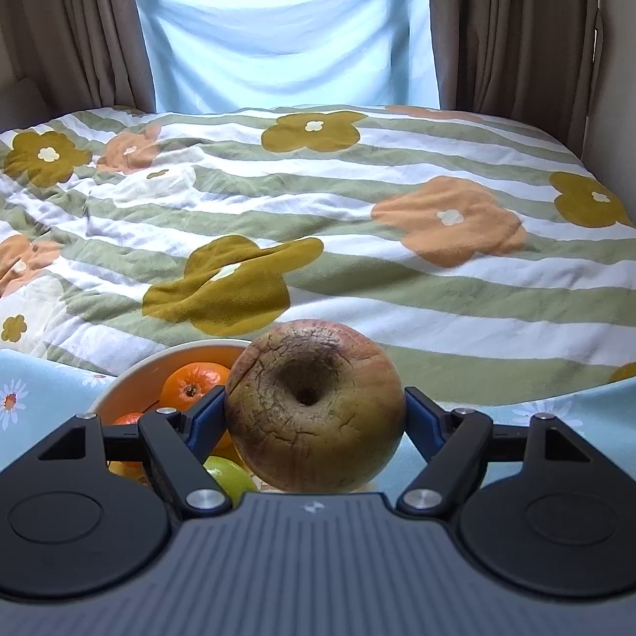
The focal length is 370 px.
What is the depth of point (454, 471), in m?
0.065
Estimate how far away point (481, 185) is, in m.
0.688
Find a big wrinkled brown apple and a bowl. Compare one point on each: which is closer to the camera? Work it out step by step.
Big wrinkled brown apple: pixel (314, 398), depth ~ 11.6 cm
Bowl: pixel (135, 390), depth ~ 23.3 cm
Depths: 11.6 < 23.3
Closer to the camera: big wrinkled brown apple
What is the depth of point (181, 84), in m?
1.258
